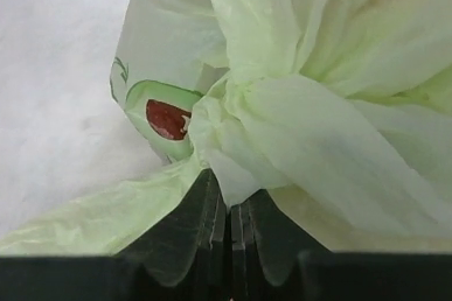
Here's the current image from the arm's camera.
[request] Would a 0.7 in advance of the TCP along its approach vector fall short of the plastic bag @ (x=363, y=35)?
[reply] yes
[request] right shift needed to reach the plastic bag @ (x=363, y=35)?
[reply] yes
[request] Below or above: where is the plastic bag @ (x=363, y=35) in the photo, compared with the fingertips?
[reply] above
